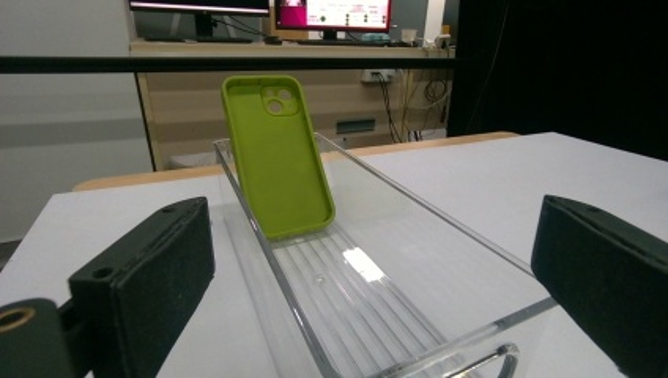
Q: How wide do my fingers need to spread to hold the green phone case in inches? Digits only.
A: 3.1
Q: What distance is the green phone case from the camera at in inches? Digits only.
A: 12.2
